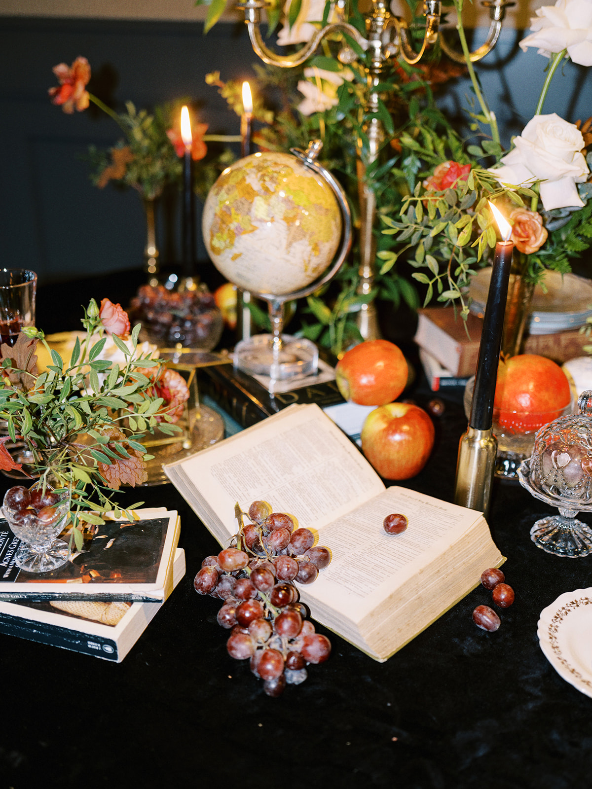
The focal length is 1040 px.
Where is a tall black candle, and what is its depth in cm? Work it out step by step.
Pixel: (493, 331)
Endpoints: (480, 428), (500, 214)
Size in the image = sqrt((500 - 480)**2 + (428 - 214)**2) = 215 px
Physical size ~ 18.4 cm
Depth = focal length * physical size / size in the image = 1040 * 18.4 / 215 = 89.0 cm
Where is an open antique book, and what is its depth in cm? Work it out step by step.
Pixel: (345, 523)
Endpoints: (215, 445), (459, 599)
Size in the image = sqrt((459 - 215)**2 + (599 - 445)**2) = 289 px
Physical size ~ 25.4 cm
Depth = focal length * physical size / size in the image = 1040 * 25.4 / 289 = 91.4 cm
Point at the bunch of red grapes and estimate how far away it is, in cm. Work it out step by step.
Pixel: (268, 595)
Endpoints: (255, 501), (278, 695)
Size in the image = sqrt((278 - 255)**2 + (695 - 501)**2) = 195 px
Physical size ~ 15.4 cm
Depth = focal length * physical size / size in the image = 1040 * 15.4 / 195 = 82.1 cm
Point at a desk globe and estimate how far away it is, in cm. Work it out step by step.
Pixel: (278, 244)
Endpoints: (276, 379), (278, 155)
Size in the image = sqrt((278 - 276)**2 + (379 - 155)**2) = 224 px
Physical size ~ 23.9 cm
Depth = focal length * physical size / size in the image = 1040 * 23.9 / 224 = 111.0 cm
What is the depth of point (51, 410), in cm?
87.1
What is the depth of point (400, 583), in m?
0.831
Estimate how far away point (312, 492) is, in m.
0.953
